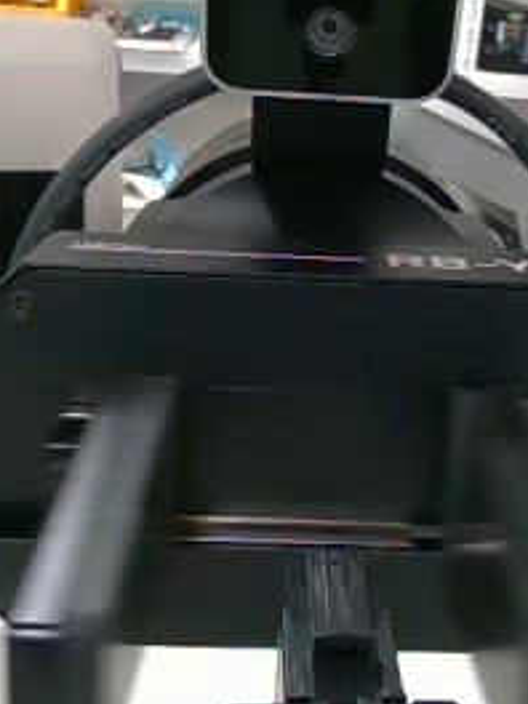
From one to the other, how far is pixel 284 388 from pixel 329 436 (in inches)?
0.44

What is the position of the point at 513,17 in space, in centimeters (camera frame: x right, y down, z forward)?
(60.6, -81.8, 245.2)

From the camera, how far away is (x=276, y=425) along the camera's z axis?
17.0 cm

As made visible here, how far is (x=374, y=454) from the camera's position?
0.172 m

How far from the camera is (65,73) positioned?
189.5 centimetres

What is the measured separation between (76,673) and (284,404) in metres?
0.065

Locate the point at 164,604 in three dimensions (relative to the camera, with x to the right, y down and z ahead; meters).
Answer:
(-0.016, 0.041, 0.179)

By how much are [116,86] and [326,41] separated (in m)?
1.841

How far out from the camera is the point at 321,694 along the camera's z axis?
11.1 cm

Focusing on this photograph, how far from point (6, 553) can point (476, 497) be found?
7.6 cm

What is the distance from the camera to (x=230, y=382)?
168 millimetres

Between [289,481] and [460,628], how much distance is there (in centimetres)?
3.8

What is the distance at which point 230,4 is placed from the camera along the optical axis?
0.550ft

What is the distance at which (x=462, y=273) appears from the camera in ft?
0.535

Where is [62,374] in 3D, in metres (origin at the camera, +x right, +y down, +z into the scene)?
(-0.031, 0.003, 0.169)

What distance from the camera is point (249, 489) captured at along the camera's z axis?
176mm

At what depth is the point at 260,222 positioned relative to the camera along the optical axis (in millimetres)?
191

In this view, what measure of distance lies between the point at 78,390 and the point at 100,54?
185.2cm
